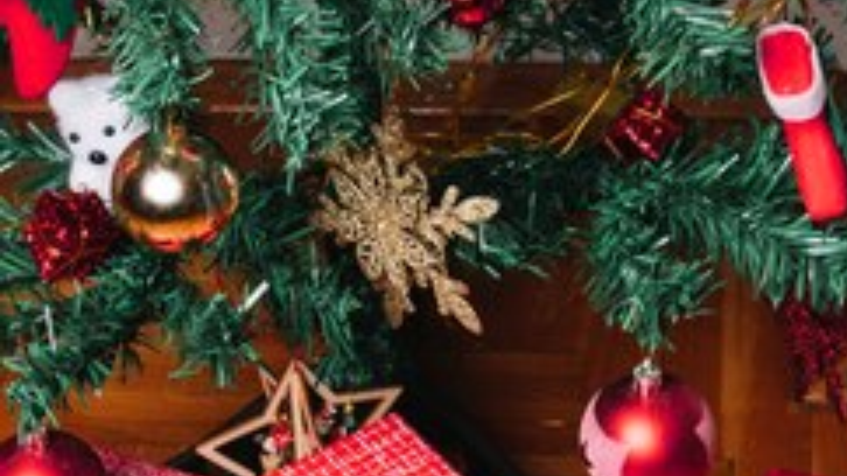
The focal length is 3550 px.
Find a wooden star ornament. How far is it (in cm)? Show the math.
Position in the image: (292, 421)
Endpoints: (201, 460), (397, 386)
Apparent size = √((397 - 201)² + (460 - 386)²) = 210 px
Real size ≈ 9.7 cm
Depth = focal length · real size / apparent size = 3550 · 9.7 / 210 = 164.0 cm
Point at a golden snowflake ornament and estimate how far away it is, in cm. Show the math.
Position in the image: (400, 225)
Endpoints: (355, 148), (467, 330)
Apparent size = √((467 - 355)² + (330 - 148)²) = 214 px
Real size ≈ 9.4 cm
Depth = focal length · real size / apparent size = 3550 · 9.4 / 214 = 155.9 cm
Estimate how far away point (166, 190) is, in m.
1.475
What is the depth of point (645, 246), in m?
1.571
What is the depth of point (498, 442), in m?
1.816
